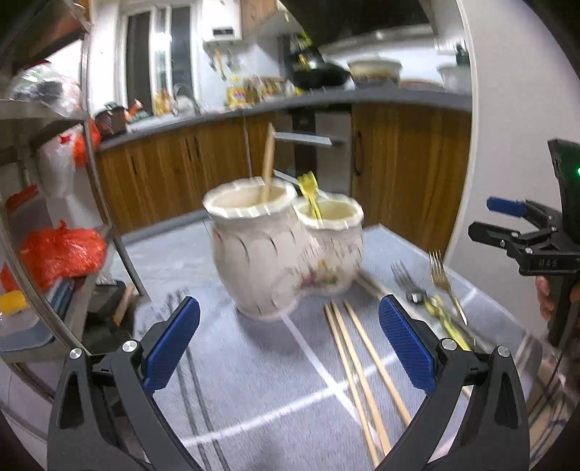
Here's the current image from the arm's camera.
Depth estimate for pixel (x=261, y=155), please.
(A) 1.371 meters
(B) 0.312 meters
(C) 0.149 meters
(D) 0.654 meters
(A)
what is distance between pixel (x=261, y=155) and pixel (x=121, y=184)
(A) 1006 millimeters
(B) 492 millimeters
(A)
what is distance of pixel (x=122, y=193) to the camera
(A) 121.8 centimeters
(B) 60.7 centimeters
(A)
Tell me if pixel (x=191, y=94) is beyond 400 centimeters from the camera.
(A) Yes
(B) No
(B)
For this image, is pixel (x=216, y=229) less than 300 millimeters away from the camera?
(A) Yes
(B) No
(A)
